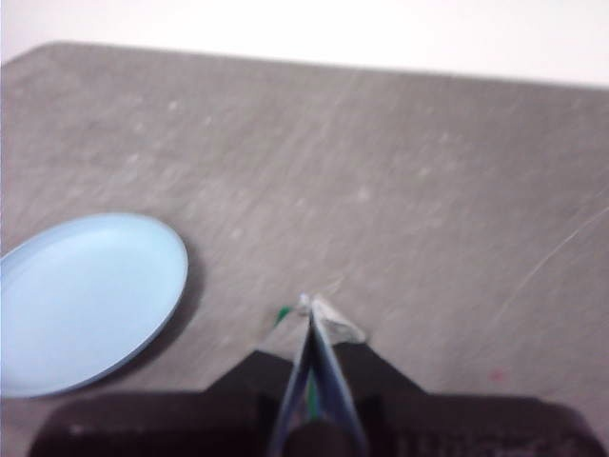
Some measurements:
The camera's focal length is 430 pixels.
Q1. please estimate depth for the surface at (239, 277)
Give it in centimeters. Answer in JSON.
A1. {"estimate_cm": 42.7}

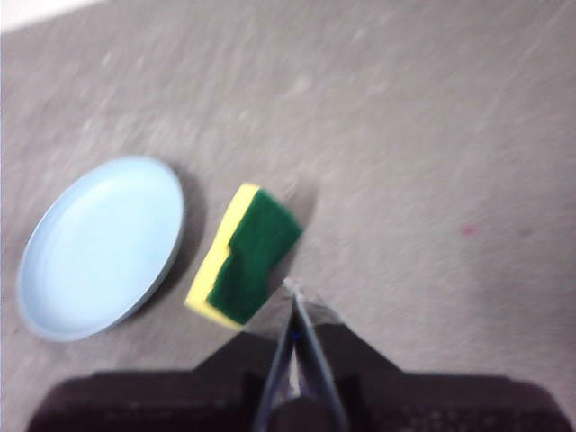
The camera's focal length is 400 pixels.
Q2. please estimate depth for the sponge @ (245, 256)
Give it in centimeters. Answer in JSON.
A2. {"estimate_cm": 31.0}

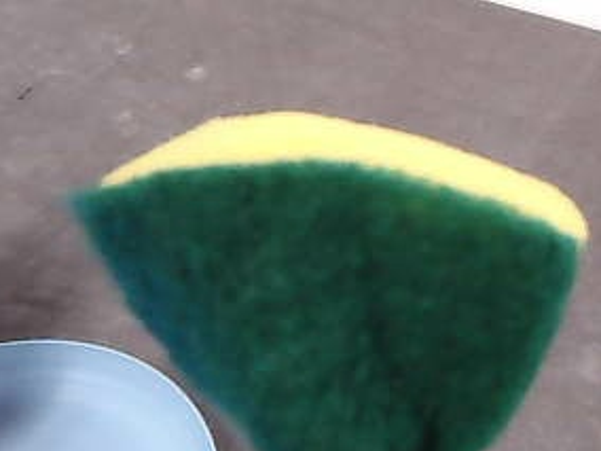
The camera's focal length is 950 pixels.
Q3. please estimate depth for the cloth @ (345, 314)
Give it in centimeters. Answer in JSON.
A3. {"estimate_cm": 10.5}

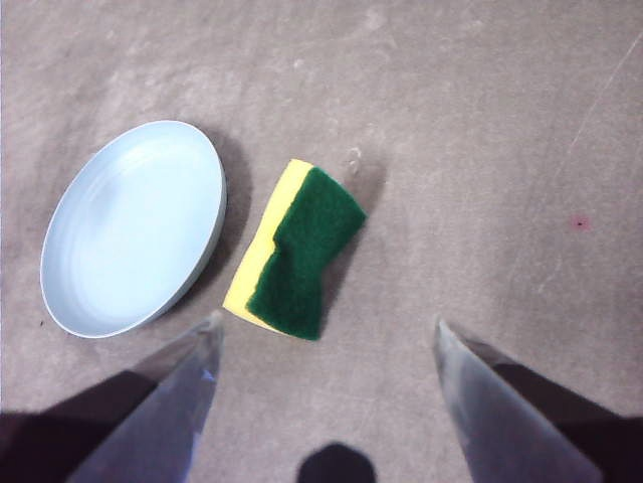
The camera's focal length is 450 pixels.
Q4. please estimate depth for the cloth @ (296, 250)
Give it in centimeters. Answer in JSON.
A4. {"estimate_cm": 28.4}

